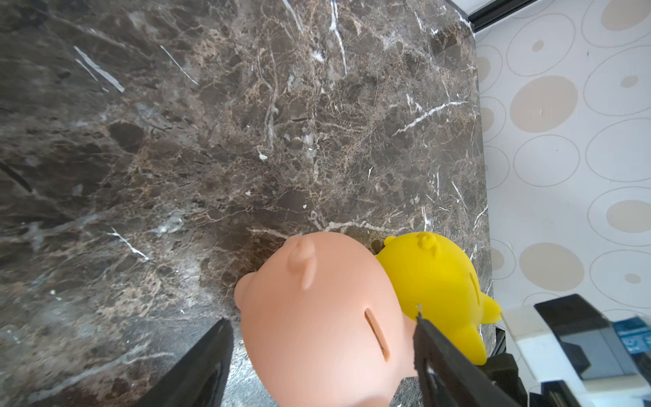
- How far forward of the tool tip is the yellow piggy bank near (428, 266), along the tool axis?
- Around 9.7 centimetres forward.
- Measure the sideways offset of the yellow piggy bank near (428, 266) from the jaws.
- That's 9.6 centimetres right.
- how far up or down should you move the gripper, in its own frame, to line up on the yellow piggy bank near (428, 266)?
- Move 5.2 centimetres down.
